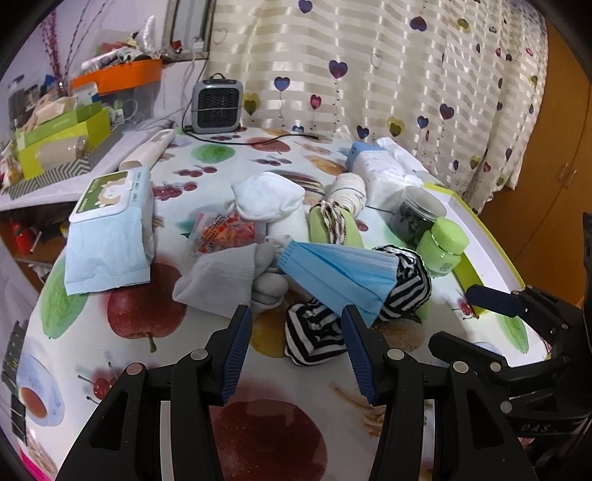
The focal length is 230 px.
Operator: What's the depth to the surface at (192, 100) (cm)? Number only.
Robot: 38.6
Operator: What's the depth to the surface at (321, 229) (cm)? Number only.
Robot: 22.4
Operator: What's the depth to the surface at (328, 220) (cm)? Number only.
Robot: 22.2
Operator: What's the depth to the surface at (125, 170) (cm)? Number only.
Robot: 19.4
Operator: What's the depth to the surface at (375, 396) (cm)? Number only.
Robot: 6.3
